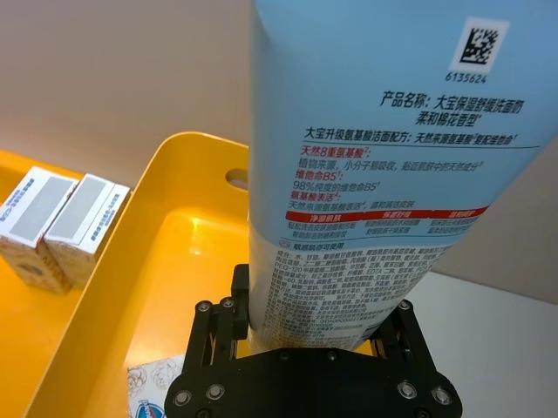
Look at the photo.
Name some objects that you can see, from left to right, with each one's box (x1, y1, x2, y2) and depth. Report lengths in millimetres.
1. small white box: [0, 167, 78, 293]; 237 mm
2. yellow plastic bin: [0, 150, 81, 417]; 290 mm
3. yellow plastic bin: [28, 133, 248, 418]; 371 mm
4. small white box: [44, 174, 130, 288]; 239 mm
5. small white box: [127, 354, 184, 418]; 206 mm

